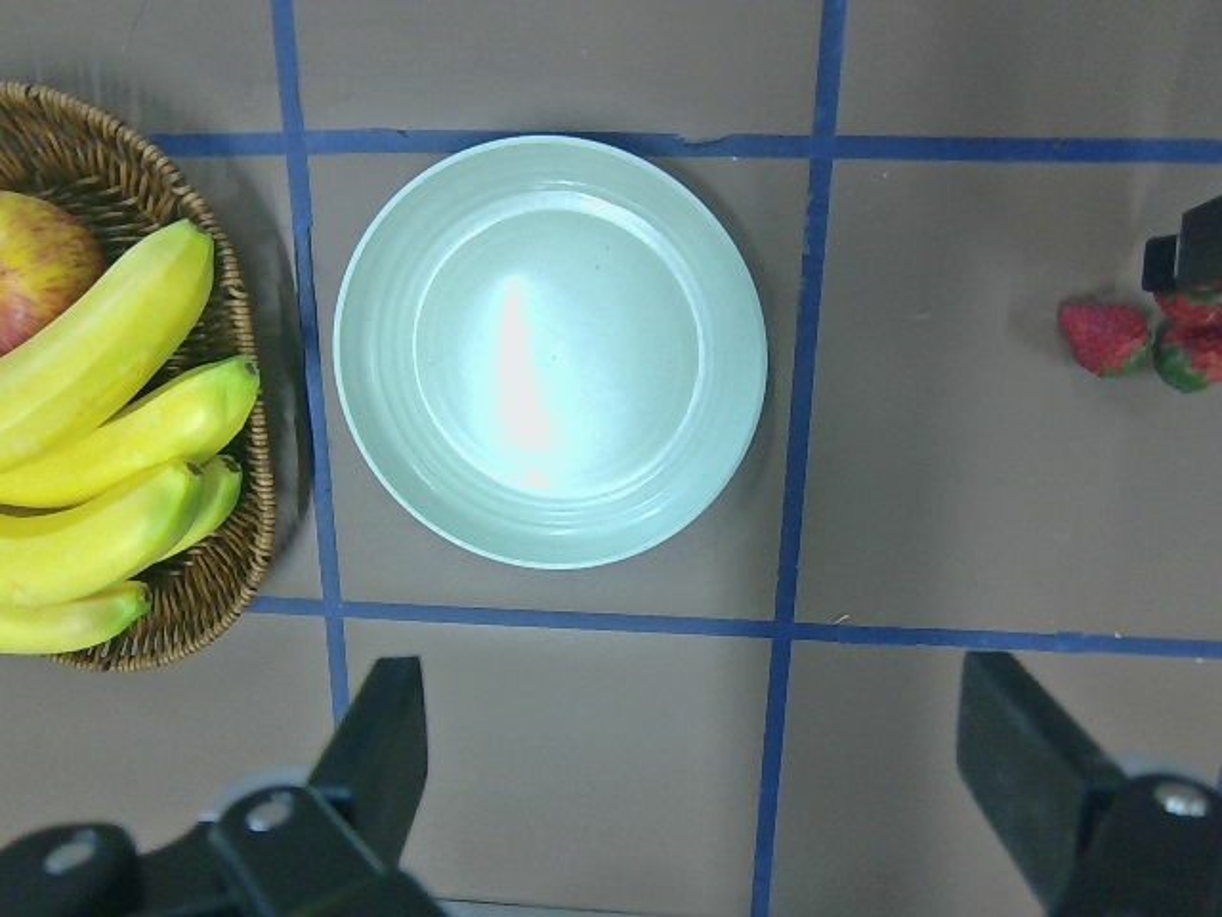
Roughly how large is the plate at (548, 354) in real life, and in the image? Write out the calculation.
Actual span ≈ 19.6 cm
Opposite edges: (353, 253), (745, 449)
Apparent span = sqrt((745 - 353)^2 + (449 - 253)^2) = 438 px
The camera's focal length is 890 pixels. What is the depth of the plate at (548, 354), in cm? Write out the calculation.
Depth = focal length * actual span / apparent span = 890 * 19.6 / 438 = 39.8 cm
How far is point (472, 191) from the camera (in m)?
0.393
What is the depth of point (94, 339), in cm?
35.9
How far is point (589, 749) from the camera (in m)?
0.490
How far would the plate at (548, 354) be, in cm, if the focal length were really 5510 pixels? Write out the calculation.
Depth = focal length * actual span / apparent span = 5510 * 19.6 / 438 = 246.6 cm
